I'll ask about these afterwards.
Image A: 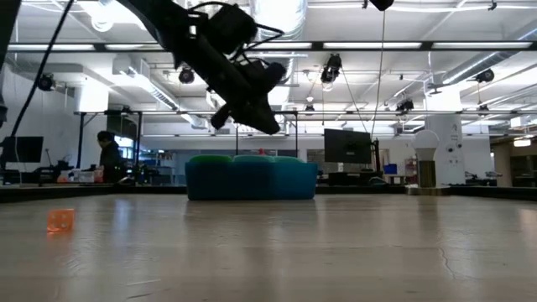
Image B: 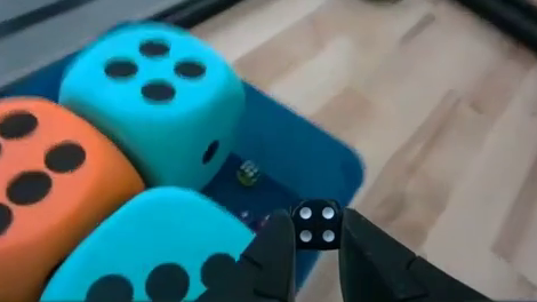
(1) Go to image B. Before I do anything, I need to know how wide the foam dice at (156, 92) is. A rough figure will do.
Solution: roughly 100 mm
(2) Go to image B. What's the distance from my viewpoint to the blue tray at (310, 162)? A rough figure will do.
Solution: roughly 244 mm
